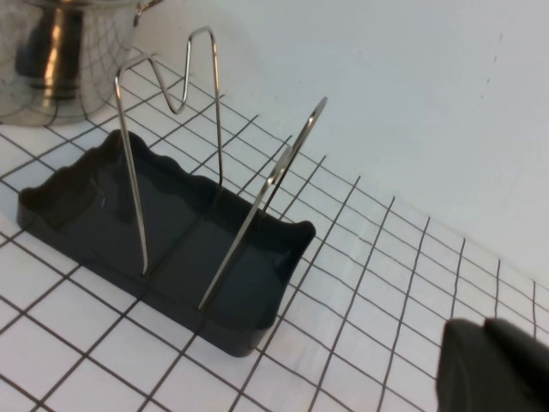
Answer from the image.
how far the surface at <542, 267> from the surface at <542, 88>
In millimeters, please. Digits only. 224
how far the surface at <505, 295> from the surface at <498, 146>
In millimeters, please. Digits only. 168
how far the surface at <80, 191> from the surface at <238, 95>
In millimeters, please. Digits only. 277
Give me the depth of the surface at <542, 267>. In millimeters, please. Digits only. 631
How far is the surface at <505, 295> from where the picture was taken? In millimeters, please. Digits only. 588
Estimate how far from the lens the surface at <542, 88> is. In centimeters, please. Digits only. 52.5
